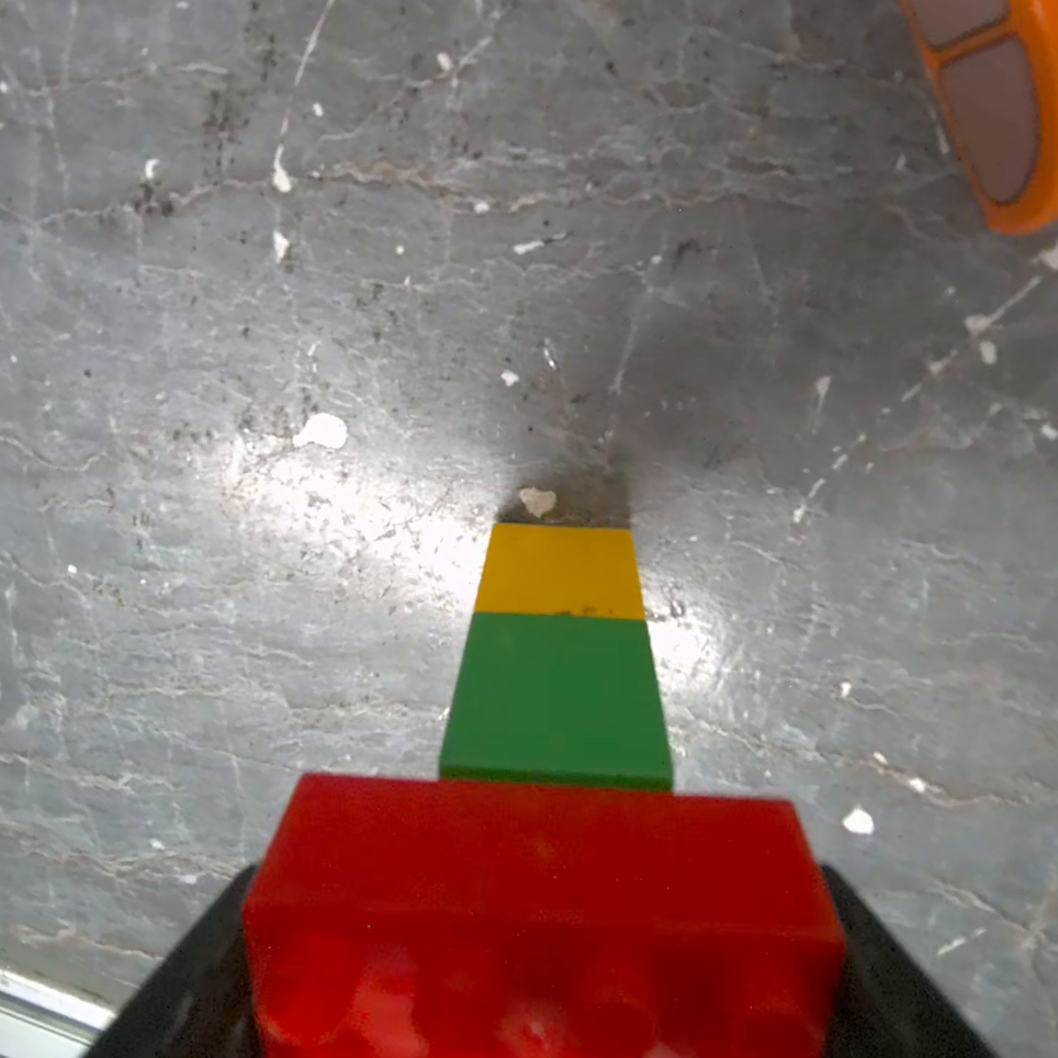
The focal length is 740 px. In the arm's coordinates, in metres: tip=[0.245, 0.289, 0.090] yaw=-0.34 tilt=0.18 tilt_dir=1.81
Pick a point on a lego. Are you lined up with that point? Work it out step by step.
Lego: at (529, 956)
Going straight down, the gripper lands at: (549, 901)
Offset right in the image ≈ 0.000 m
Offset up in the image ≈ 0.009 m, after correcting for the viewing angle (in raw pixels, the point is below the landing spot)
Image right, in the arm's axes = (cos(yaw), sin(yaw)) = (cos(-0.34), sin(-0.34)) = (0.943, -0.333)
Image up, in the arm's axes = (-sin(yaw), cos(yaw)) = (0.333, 0.943)
Move = offset right × image right + offset up × image up = 0.000 × (0.943, -0.333) + 0.009 × (0.333, 0.943) = (0.003, 0.008) m
New position = tip + move = (0.245, 0.289) + (0.003, 0.008) = (0.248, 0.297) m
Distance to move = √(0.003² + 0.008²) = 0.009 m
Lined up (within 0.02 m)? 0.009 < 0.02, so yes
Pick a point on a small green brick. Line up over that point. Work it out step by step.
Small green brick: at (558, 709)
Going straight down, the gripper lands at: (549, 901)
Offset right in the image ≈ -0.001 m
Offset up in the image ≈ 0.014 m
Image right, in the arm's axes = (cos(yaw), sin(yaw)) = (cos(-0.34), sin(-0.34)) = (0.943, -0.333)
Image up, in the arm's axes = (-sin(yaw), cos(yaw)) = (0.333, 0.943)
Move = offset right × image right + offset up × image up = -0.001 × (0.943, -0.333) + 0.014 × (0.333, 0.943) = (0.004, 0.014) m
New position = tip + move = (0.245, 0.289) + (0.004, 0.014) = (0.249, 0.303) m
Distance to move = √(0.004² + 0.014²) = 0.015 m
Lined up already (within 0.02 m)? 0.015 < 0.02, so yes
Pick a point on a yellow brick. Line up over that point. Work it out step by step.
Yellow brick: at (551, 572)
Going straight down, the gripper lands at: (549, 901)
Offset right in the image ≈ -0.006 m
Offset up in the image ≈ 0.017 m
Image right, in the arm's axes = (cos(yaw), sin(yaw)) = (cos(-0.34), sin(-0.34)) = (0.943, -0.333)
Image up, in the arm's axes = (-sin(yaw), cos(yaw)) = (0.333, 0.943)
Move = offset right × image right + offset up × image up = -0.006 × (0.943, -0.333) + 0.017 × (0.333, 0.943) = (0.000, 0.018) m
New position = tip + move = (0.245, 0.289) + (0.000, 0.018) = (0.245, 0.307) m
Distance to move = √(0.000² + 0.018²) = 0.018 m
Lined up already (within 0.02 m)? 0.018 < 0.02, so yes
